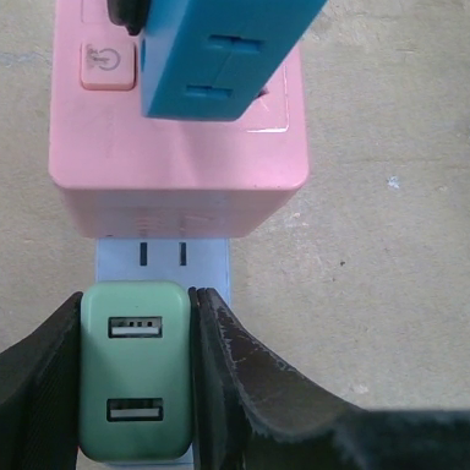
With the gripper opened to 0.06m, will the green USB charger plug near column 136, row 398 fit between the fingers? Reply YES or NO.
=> YES
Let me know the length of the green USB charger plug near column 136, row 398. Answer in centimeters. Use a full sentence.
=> From one end to the other, the green USB charger plug near column 136, row 398 is roughly 3.9cm.
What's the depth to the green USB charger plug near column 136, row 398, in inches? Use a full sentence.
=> The green USB charger plug near column 136, row 398 is at a depth of 4.6in.
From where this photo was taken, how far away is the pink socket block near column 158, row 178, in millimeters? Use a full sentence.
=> The camera sees the pink socket block near column 158, row 178 at a depth of 116mm.
